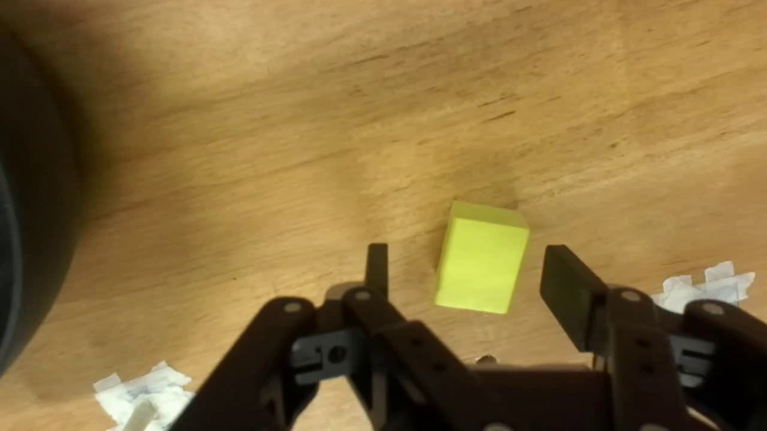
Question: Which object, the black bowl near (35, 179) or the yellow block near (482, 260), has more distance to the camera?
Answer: The yellow block lies farther out.

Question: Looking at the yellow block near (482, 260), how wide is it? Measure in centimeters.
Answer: Probably around 2.9 cm.

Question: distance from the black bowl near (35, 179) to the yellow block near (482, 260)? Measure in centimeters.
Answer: Roughly 13.7 cm in a straight line.

